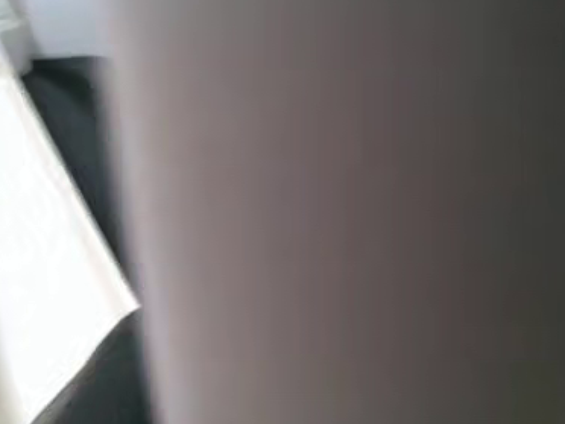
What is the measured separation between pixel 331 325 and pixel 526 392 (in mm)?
18

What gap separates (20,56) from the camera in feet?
1.311

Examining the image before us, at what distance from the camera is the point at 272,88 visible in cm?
7.5

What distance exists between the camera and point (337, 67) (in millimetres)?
52

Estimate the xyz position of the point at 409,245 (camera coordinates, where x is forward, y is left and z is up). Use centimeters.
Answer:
(5.0, -1.1, -0.3)

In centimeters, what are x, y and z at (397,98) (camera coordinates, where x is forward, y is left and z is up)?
(5.0, -0.9, 0.9)

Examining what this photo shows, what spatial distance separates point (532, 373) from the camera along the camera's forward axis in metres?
0.051

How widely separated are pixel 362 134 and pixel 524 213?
0.015m

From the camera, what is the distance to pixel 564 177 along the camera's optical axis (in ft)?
0.149

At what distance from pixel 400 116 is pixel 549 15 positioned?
0.014m

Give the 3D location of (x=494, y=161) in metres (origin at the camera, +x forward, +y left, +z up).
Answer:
(0.046, -0.017, 0.004)

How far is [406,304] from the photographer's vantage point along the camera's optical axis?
0.051 meters

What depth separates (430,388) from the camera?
0.053 meters

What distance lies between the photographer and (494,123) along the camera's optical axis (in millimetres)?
46

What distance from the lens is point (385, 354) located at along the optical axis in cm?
5.3
